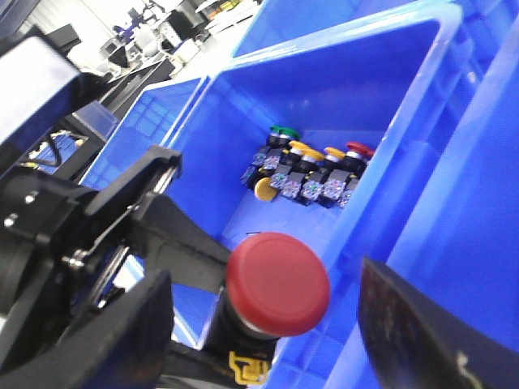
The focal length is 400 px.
(1) lateral delta fingertips to the red button @ (278, 284)
I need it in millimetres. Return JSON. Count right as positive.
Solution: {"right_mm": 5}
(2) What's the distance from my viewpoint to the red button @ (278, 284)? I need it in millimetres. Return JSON.
Solution: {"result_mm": 146}
